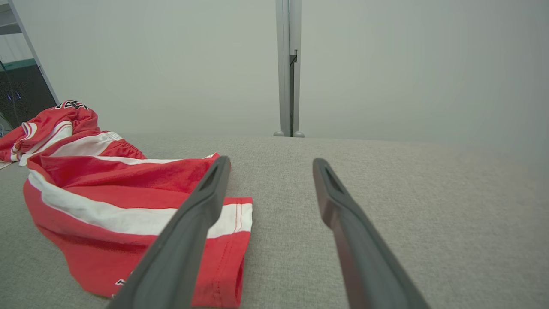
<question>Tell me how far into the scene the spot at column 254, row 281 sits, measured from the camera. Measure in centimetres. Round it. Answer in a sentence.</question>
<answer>The spot at column 254, row 281 has a depth from the camera of 17 centimeters.</answer>
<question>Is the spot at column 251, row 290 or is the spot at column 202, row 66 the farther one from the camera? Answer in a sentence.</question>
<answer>Out of the spot at column 251, row 290 and the spot at column 202, row 66, the one further from the camera is the spot at column 202, row 66.</answer>
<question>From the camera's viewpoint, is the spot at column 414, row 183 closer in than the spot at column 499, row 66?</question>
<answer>Yes.</answer>
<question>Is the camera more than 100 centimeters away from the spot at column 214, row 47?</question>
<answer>No.</answer>
